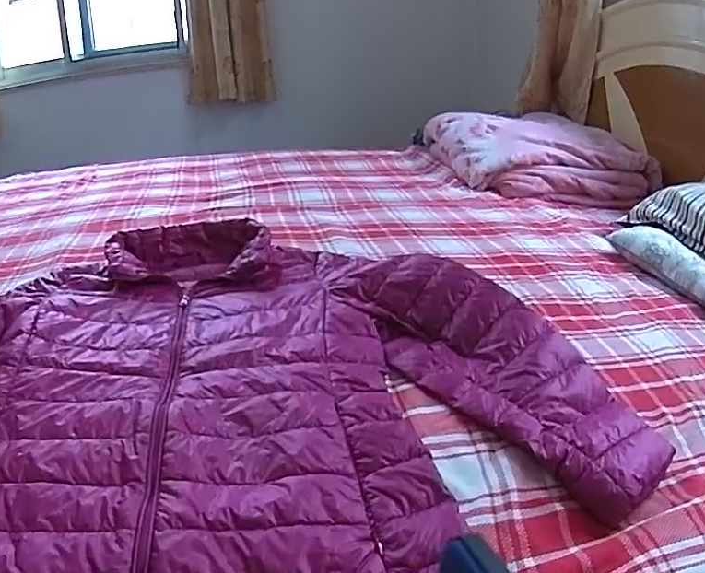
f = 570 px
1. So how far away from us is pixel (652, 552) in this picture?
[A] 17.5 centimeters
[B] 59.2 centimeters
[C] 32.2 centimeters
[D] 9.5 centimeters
C
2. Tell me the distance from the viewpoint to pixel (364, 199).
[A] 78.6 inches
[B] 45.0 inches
B
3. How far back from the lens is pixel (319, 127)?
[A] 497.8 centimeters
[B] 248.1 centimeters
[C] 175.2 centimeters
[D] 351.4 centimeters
B
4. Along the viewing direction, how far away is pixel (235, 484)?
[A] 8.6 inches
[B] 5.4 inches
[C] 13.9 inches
C
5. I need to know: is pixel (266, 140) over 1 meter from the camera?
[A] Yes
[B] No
A
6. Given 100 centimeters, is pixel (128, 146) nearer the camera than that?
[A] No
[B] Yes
A
